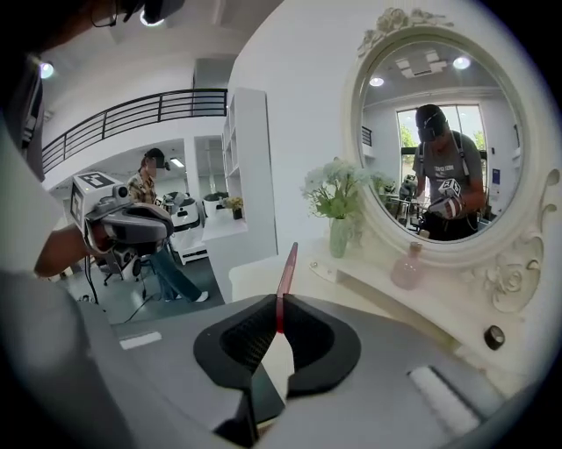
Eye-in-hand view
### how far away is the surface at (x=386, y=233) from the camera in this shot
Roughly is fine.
Somewhere near 0.33m.

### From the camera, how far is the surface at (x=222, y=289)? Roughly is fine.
Depth: 1.09m.

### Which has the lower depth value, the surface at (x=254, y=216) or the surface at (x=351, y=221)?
the surface at (x=351, y=221)

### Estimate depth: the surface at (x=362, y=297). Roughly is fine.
0.32m or so.

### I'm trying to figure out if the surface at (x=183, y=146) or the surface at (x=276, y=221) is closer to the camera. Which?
Pretty sure it's the surface at (x=276, y=221).

